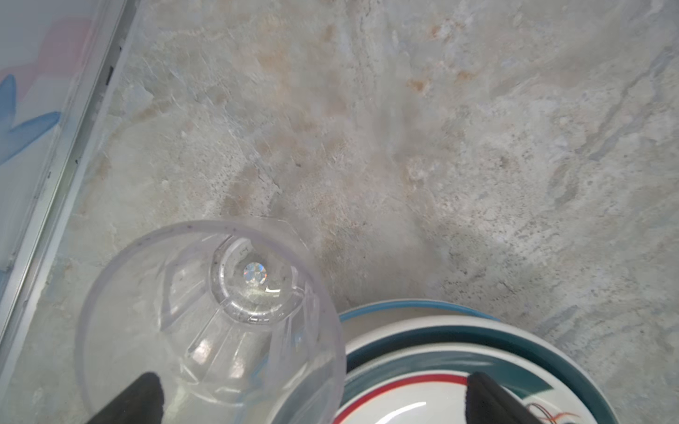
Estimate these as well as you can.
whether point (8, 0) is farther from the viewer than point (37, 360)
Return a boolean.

False

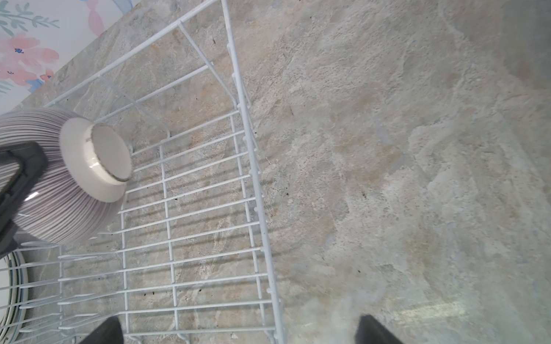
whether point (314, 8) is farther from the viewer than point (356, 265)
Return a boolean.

True

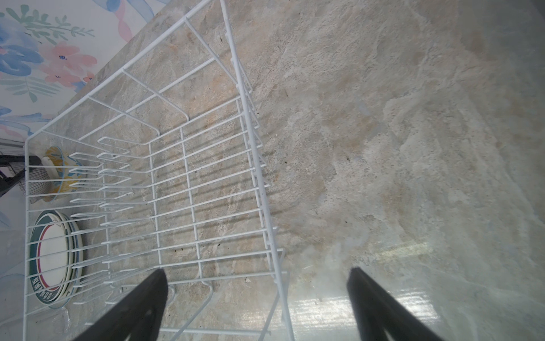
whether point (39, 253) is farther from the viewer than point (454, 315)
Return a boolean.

True

